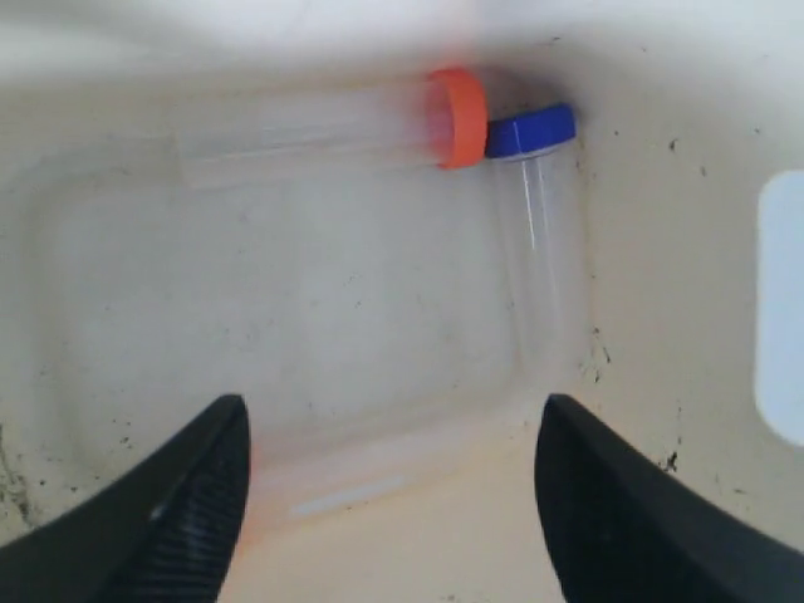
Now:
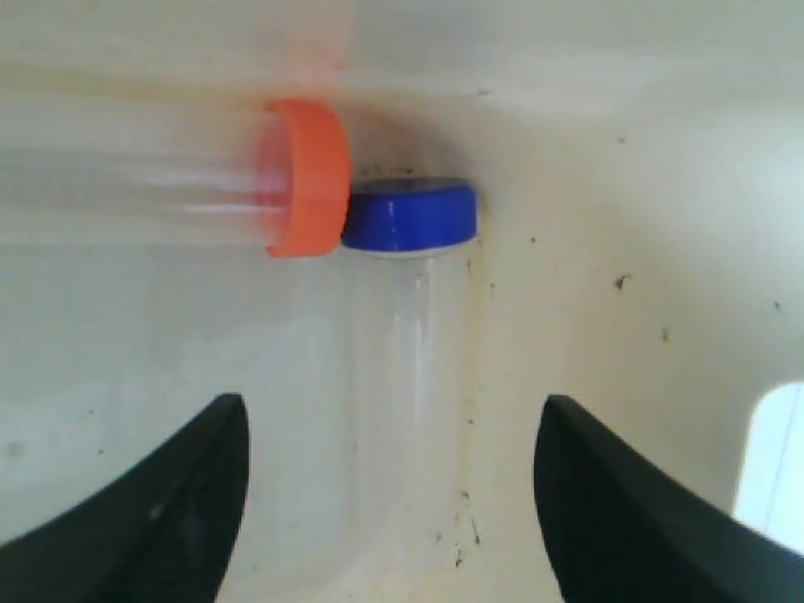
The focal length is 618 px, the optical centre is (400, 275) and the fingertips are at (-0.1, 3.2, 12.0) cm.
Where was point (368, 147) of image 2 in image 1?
[499, 94]
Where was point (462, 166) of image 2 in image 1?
[562, 94]
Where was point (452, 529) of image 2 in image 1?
[590, 358]
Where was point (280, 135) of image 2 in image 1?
[439, 92]
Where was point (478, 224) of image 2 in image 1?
[576, 129]
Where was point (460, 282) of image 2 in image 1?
[572, 176]
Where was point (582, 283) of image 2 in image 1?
[652, 154]
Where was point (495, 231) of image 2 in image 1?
[590, 135]
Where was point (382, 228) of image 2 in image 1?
[511, 141]
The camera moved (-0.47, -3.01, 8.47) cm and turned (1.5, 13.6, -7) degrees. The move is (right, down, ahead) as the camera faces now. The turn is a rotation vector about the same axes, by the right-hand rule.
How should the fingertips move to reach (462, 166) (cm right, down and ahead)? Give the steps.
Same point in image 1: (562, 94)
Lens distortion: small
Corrected for the turn = (562, 94) rotated by (-1.5, -13.6, 7) degrees = (430, 129)
Shift in y = 129 - 166 = -37 px
Pixels from centre = 129 - 275 = -146 px
Depth = (focal length · move down - pixels from centre · move ahead) / shift = (618 · (-3.01) - (-146) · 8.47) / (-37) = (-1860.18 - (-1236.62)) / (-37) = -623.56 / (-37) = 16.9 cm
Right of the camera = (x - centre x) · depth / focal length = (462 - 400) · 16.9 / 618 = 1.7 cm
Down from the camera = (y - centre y) · depth / focal length = (166 - 275) · 16.9 / 618 = -3.0 cm
From the fingertips = (right, down, depth) - fingertips = (1.7, -3.0, 16.9) - (-0.1, 3.2, 12.0) = (1.8, -6.2, 4.9) cm
Would closing now pinch that exact spot? no
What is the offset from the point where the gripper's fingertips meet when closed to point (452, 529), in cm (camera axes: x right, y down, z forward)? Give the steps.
Same point in image 1: (590, 358)
Lens distortion: small
Corrected for the turn = (590, 358) rotated by (-1.5, -13.6, 7) degrees = (427, 384)
Shift in y = 384 - 529 = -145 px
Pixels from centre = 384 - 275 = 109 px
Depth = (focal length · move down - pixels from centre · move ahead) / shift = (618 · (-3.01) - 109 · 8.47) / (-145) = (-1860.18 - 923.23) / (-145) = -2783.41 / (-145) = 19.2 cm
Right of the camera = (x - centre x) · depth / focal length = (452 - 400) · 19.2 / 618 = 1.6 cm
Down from the camera = (y - centre y) · depth / focal length = (529 - 275) · 19.2 / 618 = 7.9 cm
From the fingertips = (right, down, depth) - fingertips = (1.6, 7.9, 19.2) - (-0.1, 3.2, 12.0) = (1.7, 4.7, 7.2) cm
Would closing now pinch that exact spot? no
